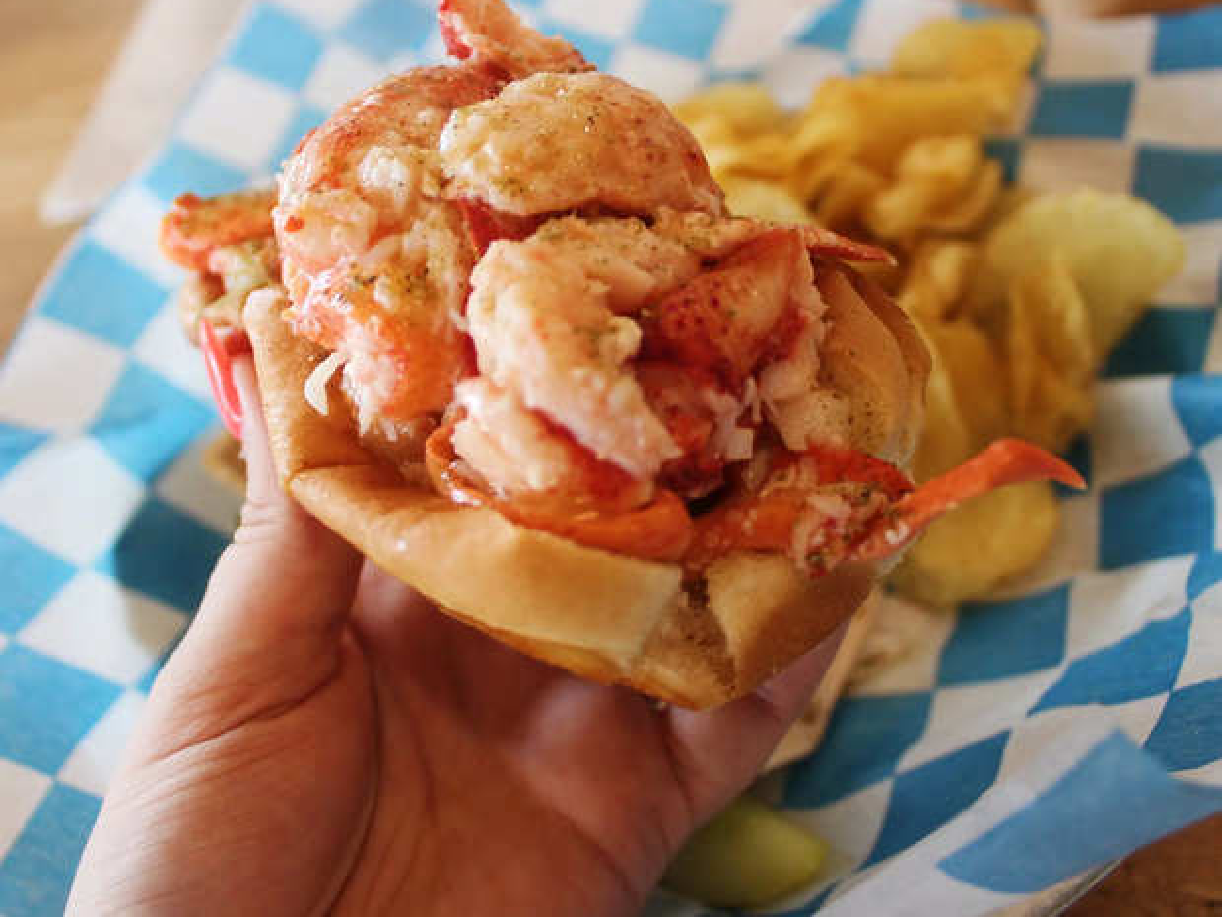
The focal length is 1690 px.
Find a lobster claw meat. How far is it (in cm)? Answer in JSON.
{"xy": [960, 492], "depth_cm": 23.0}
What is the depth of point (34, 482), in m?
0.376
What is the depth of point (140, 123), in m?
0.511
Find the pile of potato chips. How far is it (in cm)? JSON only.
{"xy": [954, 261], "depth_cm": 38.7}
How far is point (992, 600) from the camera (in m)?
0.372
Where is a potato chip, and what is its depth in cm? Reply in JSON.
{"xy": [1088, 253], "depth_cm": 38.3}
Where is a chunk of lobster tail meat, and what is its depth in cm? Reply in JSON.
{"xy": [576, 150], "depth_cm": 24.7}
